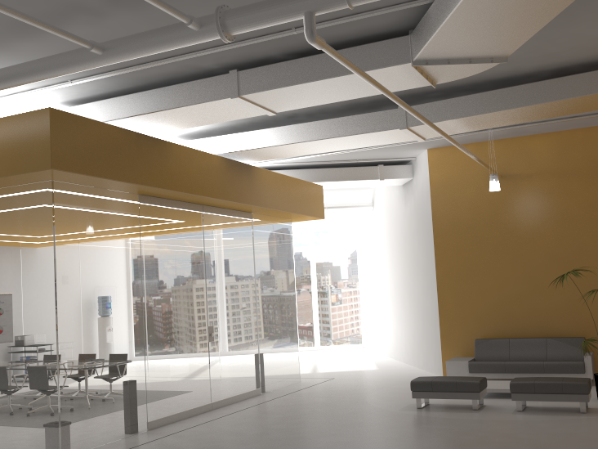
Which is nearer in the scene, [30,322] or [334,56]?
[334,56]

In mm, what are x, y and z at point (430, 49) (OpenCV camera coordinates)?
(1288, -1722, 7262)

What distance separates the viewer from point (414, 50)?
7.52 meters

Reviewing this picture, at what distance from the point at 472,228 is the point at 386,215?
4.48 meters

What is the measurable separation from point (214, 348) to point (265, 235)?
282 centimetres

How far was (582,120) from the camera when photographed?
1288 cm

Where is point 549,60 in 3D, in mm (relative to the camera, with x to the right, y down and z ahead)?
(3112, -2033, 9259)

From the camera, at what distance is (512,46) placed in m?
7.33

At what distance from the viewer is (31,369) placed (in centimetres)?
851

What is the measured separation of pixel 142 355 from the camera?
987 centimetres

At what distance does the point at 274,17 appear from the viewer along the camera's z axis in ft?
19.1

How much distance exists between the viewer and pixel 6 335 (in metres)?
8.71

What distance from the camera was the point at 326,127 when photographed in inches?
425

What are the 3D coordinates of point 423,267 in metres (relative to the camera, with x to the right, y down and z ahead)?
(2.59, 0.91, 15.26)

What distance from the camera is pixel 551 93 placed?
9.53 meters

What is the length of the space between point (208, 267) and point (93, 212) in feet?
9.49

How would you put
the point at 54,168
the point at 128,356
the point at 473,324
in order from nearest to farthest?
the point at 54,168 < the point at 128,356 < the point at 473,324

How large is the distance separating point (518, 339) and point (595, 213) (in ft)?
8.70

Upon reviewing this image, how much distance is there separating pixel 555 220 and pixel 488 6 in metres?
8.17

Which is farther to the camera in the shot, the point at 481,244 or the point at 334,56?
the point at 481,244

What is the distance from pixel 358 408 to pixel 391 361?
6853 millimetres

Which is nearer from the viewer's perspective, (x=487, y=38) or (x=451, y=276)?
(x=487, y=38)

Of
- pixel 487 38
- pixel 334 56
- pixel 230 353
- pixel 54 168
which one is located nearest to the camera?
pixel 334 56
